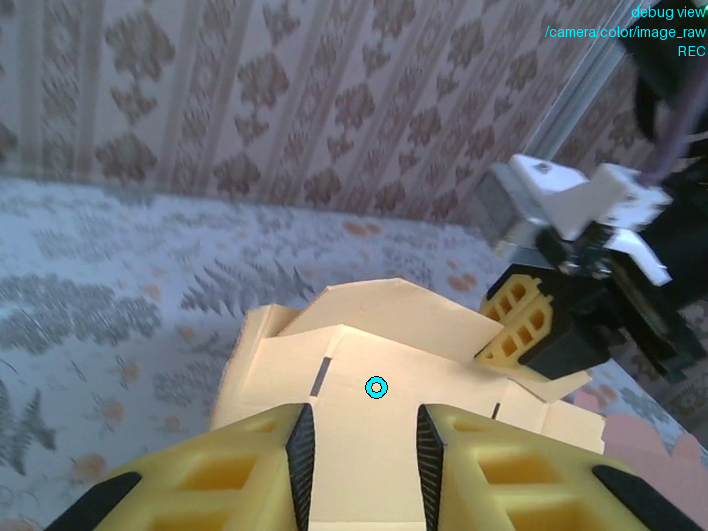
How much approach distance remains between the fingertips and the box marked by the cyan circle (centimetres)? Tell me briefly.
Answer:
About 10.9 cm along the axis.
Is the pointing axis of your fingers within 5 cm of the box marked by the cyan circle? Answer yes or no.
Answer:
No
